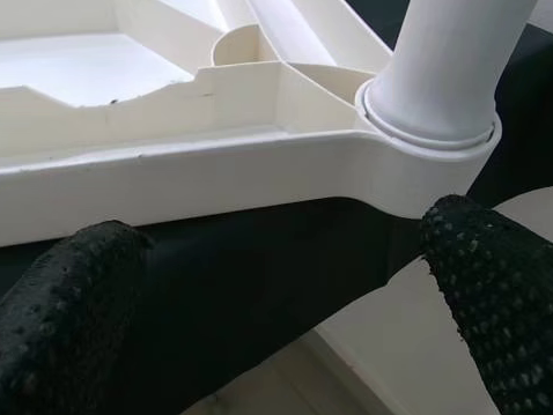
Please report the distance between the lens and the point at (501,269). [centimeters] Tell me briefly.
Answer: Roughly 7.6 centimetres.
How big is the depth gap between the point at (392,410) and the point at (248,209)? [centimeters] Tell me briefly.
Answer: Around 59.8 centimetres, I think.
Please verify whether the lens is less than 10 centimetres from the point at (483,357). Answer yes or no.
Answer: yes
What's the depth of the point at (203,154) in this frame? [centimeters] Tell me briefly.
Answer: Maybe 15.1 centimetres.
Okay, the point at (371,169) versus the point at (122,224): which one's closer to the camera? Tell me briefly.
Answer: The point at (122,224), it seems.
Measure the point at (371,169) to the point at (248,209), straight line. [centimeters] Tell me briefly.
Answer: Roughly 4.8 centimetres in a straight line.
